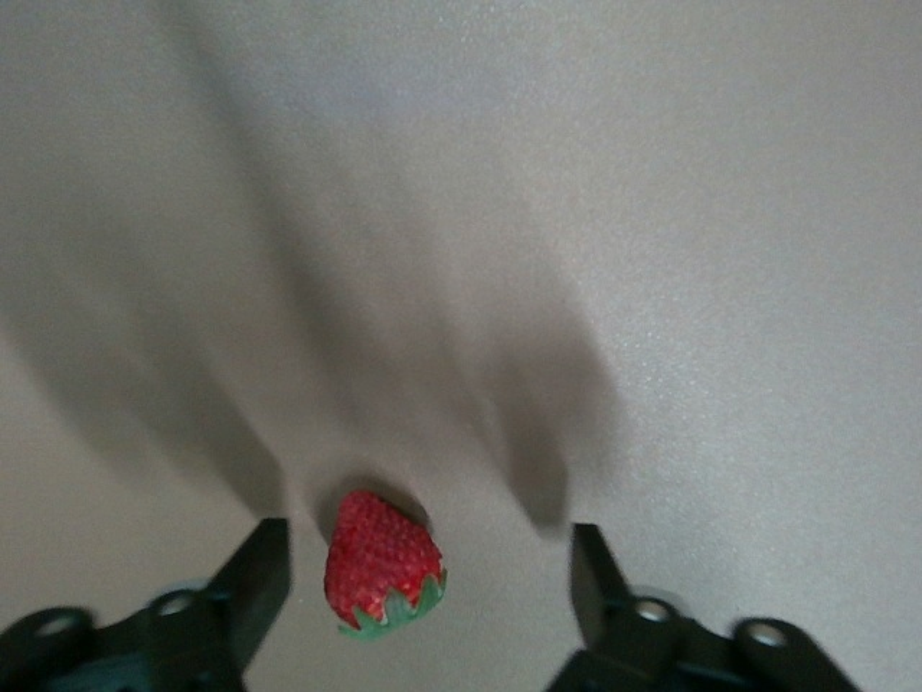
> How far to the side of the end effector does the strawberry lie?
left: 10 mm
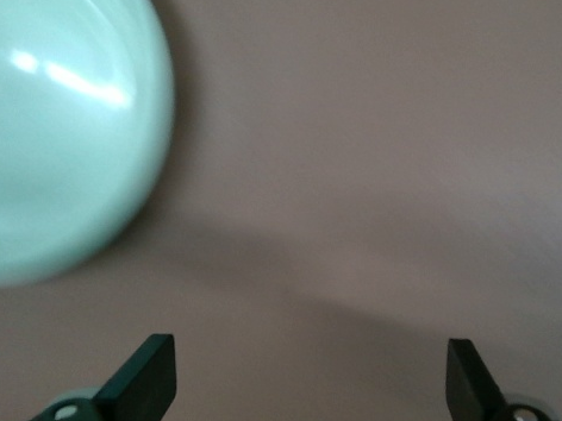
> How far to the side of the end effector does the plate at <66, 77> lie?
left: 137 mm
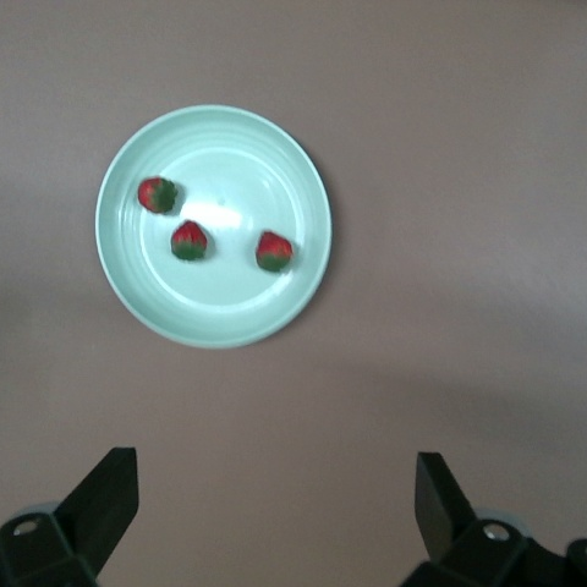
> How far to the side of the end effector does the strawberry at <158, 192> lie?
left: 112 mm
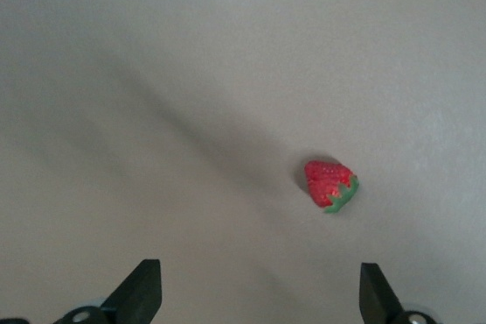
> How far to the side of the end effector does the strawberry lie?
right: 41 mm
